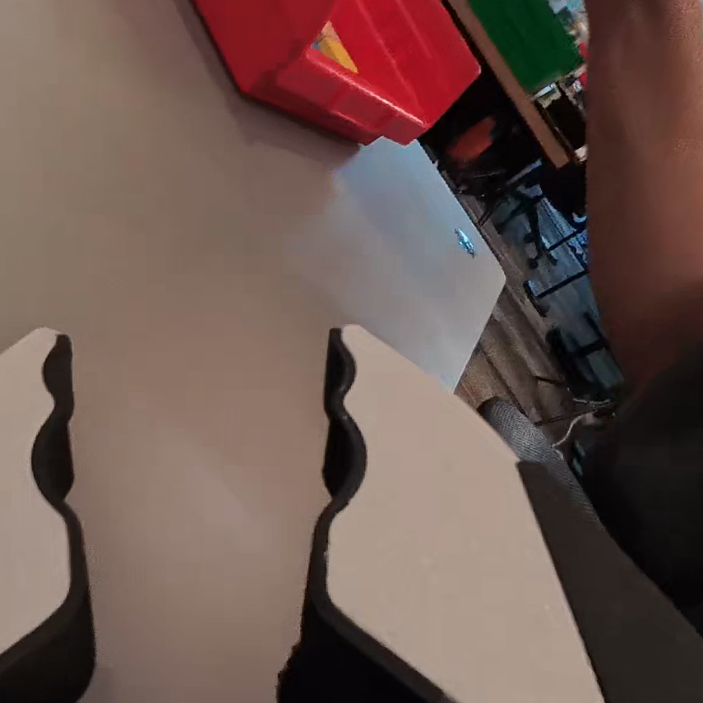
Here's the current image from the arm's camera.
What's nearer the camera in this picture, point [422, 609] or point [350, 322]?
Point [422, 609]
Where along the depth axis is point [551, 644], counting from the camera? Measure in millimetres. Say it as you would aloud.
Seventy-two millimetres
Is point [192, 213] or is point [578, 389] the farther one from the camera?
Point [578, 389]
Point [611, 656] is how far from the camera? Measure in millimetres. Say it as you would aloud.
Seventy-two millimetres
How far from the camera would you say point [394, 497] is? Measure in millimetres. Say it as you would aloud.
Eighty-eight millimetres
